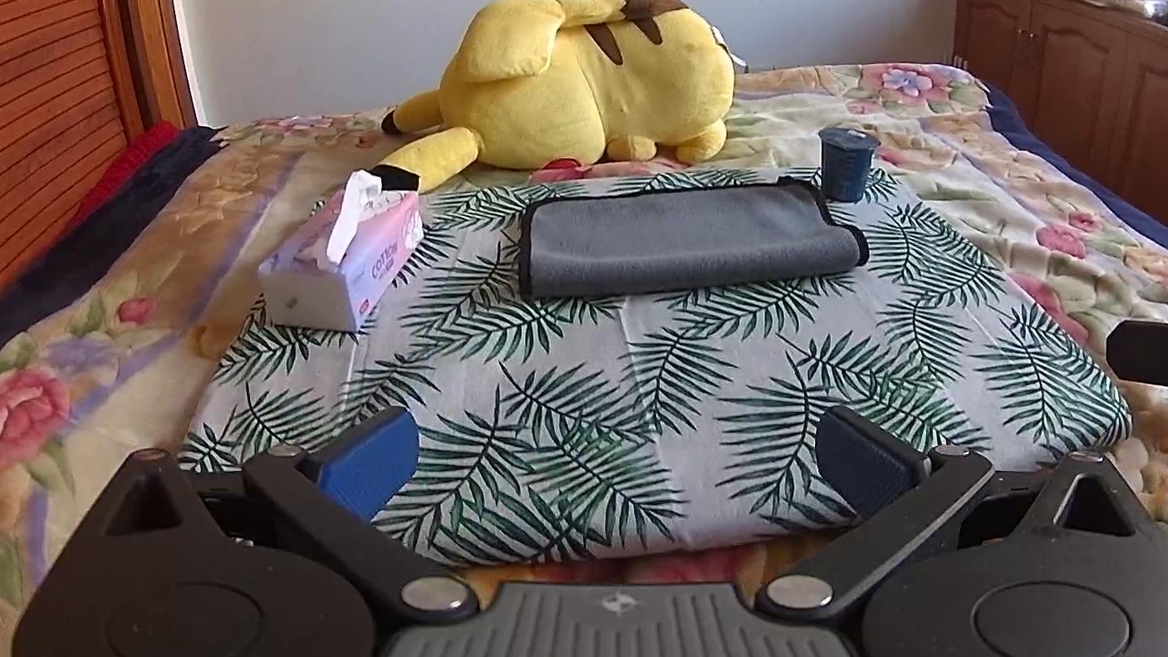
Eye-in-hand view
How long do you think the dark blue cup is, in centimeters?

I'd say 7.9 cm.

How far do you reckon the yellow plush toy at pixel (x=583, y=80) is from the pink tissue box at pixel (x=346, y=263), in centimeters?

About 41.8 cm.

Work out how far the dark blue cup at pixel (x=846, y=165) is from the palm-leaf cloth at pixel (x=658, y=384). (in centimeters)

Estimated: 35.4 cm.

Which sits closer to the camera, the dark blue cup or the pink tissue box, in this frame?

The pink tissue box is closer.

